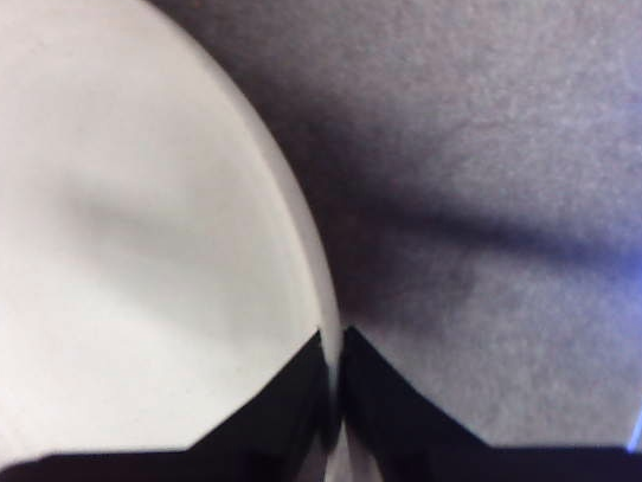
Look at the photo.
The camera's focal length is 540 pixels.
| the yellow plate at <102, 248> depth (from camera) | 17.1 centimetres |
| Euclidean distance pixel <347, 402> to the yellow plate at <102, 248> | 10.0 centimetres |
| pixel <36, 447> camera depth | 19.9 centimetres |
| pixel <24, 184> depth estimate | 17.5 centimetres |
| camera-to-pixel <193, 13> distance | 16.5 centimetres |
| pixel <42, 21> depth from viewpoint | 15.0 centimetres |
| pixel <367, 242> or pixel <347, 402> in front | pixel <347, 402> |
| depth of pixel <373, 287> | 16.7 centimetres |
